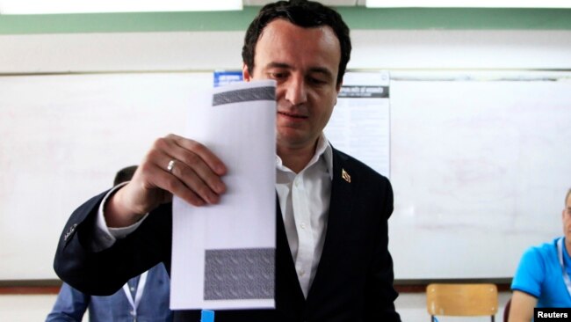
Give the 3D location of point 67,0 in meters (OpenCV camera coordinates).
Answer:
(-1.22, -0.89, 2.38)

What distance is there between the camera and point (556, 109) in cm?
260

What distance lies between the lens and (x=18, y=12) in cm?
244

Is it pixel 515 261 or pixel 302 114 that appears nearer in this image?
pixel 302 114

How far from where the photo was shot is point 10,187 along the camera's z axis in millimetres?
2578

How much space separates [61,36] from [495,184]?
9.20 feet

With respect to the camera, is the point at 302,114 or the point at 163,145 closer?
the point at 163,145

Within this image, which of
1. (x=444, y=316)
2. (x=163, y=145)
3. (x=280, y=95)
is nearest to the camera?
(x=163, y=145)

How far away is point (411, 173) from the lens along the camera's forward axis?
2578 mm

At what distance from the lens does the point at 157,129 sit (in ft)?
8.59

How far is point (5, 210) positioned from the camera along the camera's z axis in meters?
2.57

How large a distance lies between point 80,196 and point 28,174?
338 mm

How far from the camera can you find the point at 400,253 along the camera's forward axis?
2.55 m

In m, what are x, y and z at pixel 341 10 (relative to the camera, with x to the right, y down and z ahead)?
(0.35, -0.94, 2.67)

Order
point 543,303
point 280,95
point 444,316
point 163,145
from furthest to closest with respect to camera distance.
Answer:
point 444,316, point 543,303, point 280,95, point 163,145

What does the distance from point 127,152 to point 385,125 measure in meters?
1.57

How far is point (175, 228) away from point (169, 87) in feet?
7.22

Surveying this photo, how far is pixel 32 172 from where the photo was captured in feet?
8.48

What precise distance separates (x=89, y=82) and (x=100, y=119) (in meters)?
0.24

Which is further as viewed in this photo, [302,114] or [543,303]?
[543,303]

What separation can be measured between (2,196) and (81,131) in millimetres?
609

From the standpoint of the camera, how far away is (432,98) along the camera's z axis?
260 centimetres

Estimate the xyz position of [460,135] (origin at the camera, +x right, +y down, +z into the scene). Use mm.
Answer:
(1065, -157, 2594)
